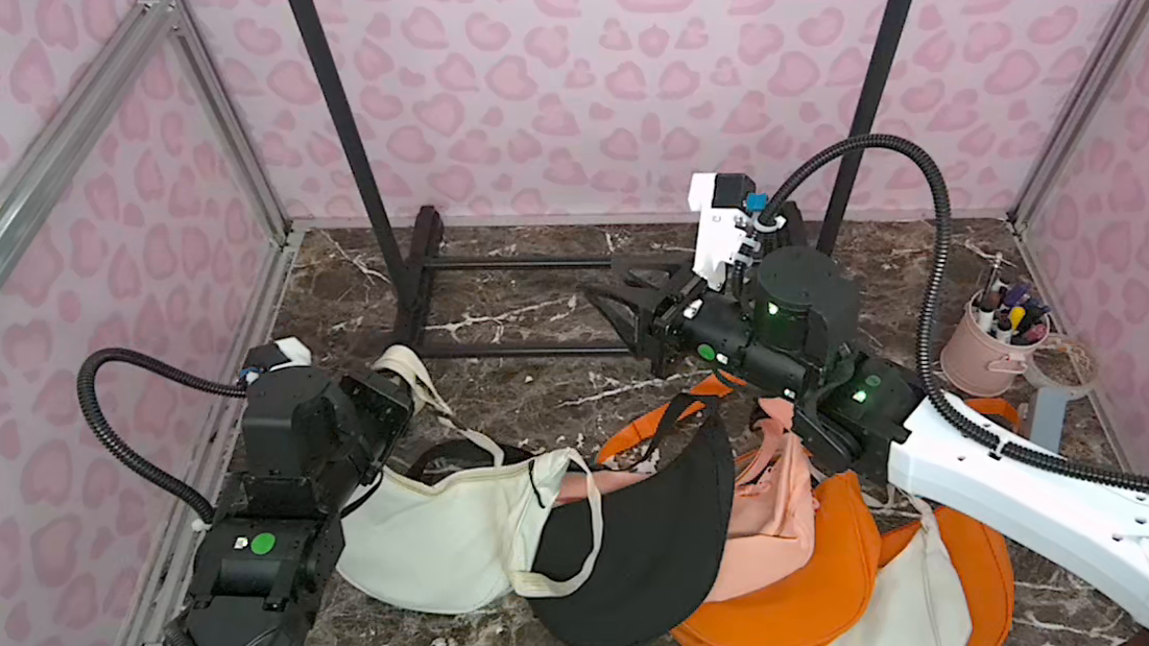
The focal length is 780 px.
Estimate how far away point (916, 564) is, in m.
0.846
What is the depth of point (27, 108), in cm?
76.6
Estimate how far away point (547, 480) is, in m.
0.822
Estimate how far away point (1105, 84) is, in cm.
104.4
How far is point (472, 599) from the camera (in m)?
0.839
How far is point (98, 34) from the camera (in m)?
0.856
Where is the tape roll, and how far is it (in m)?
(1067, 363), 1.059 m
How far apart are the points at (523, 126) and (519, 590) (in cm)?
63.7
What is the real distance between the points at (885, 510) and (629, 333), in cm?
45.7
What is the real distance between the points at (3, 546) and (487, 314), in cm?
58.7
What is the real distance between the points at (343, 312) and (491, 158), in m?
0.313
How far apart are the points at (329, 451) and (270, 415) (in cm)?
6.2
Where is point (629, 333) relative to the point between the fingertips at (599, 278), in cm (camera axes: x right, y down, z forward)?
2.6, 4.8, -2.9
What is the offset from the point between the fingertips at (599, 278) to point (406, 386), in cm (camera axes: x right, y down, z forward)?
-18.3, 10.2, 4.1
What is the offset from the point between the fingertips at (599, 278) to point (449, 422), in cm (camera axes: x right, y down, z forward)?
-14.8, 14.1, 6.8
